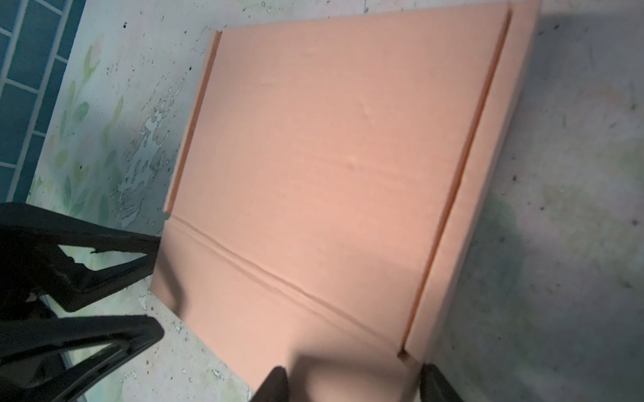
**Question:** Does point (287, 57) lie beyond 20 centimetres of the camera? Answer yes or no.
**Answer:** no

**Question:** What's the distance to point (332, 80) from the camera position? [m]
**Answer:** about 0.108 metres

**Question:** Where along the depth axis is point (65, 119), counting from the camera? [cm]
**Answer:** about 44.3 centimetres

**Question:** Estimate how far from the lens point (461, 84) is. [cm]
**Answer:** about 7.9 centimetres

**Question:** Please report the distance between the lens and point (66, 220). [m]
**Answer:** about 0.163 metres

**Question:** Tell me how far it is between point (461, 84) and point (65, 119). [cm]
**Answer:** about 55.2 centimetres

